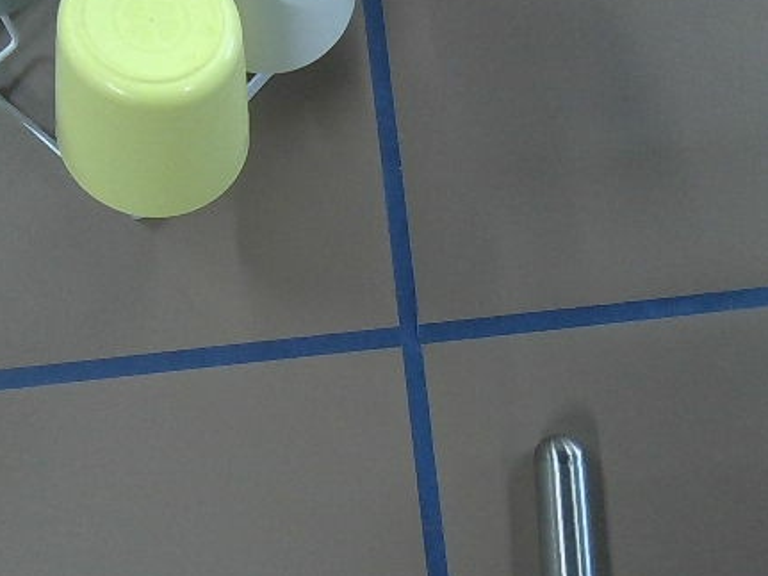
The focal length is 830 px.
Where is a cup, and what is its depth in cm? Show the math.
Position in the image: (154, 125)
Opposite edges: (56, 82), (245, 82)
Size in pixels = 245 − 56 = 189 px
True size ≈ 6.1 cm
Depth = focal length × true size ÷ size in pixels = 830 × 6.1 ÷ 189 = 26.8 cm
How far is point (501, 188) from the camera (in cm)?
41.5
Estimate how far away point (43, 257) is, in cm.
41.0
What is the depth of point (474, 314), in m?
0.409
